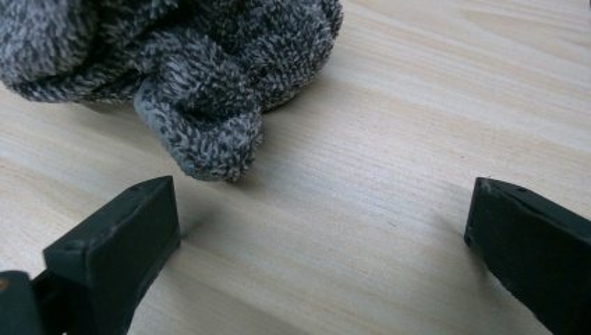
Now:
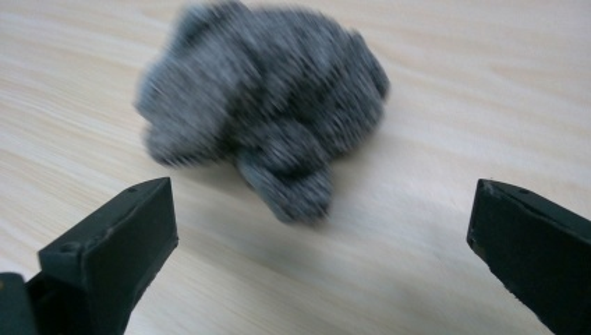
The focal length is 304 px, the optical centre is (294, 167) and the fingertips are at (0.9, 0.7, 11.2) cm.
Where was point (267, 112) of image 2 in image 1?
[158, 14]
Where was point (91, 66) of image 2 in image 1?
out of view
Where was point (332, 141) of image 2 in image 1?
[263, 74]
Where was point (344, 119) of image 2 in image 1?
[278, 43]
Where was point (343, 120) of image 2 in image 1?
[276, 45]
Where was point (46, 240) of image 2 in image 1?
out of view
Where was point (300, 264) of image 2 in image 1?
[220, 232]
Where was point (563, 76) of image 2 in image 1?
[540, 26]
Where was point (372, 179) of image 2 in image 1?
[318, 131]
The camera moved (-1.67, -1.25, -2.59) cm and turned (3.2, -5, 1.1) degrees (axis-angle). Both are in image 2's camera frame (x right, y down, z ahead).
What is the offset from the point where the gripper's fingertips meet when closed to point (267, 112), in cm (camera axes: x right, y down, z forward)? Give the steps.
Same point in image 1: (158, 14)
Lens distortion: small
With the camera's turn undone = (158, 14) rotated by (-3.2, 5, -1.1) degrees = (189, 42)
Disparity in x = 189 - 267 = -78 px
Pixels from centre = 189 - 294 = -105 px
Depth = (focal length × move right - pixels from centre × move ahead) / disparity = (304 × (-1.67) - (-105) × (-2.59)) / (-78) = (-507.68 - 271.95) / (-78) = -779.63 / (-78) = 10.0 cm
Right of the camera = (x - centre x) × depth / focal length = (267 - 294) × 10.0 / 304 = -0.9 cm
Down from the camera = (y - centre y) × depth / focal length = (112 - 167) × 10.0 / 304 = -1.8 cm
Offset = (right, down, depth) - fingertips = (-0.9, -1.8, 10.0) - (0.9, 0.7, 11.2) = (-1.8, -2.5, -1.2) cm
Between the fingers? no
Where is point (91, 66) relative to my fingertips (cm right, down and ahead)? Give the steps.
Same point in image 1: out of view, so can't triangulate
Estimated depth ≈ 20.1 cm
Right of the camera ≈ -13.6 cm
Down from the camera ≈ -6.7 cm
Offset = (right, down, depth) - fingertips = (-13.6, -6.7, 20.1) - (0.9, 0.7, 11.2) = (-14.5, -7.4, 8.9) cm
Between the fingers? no
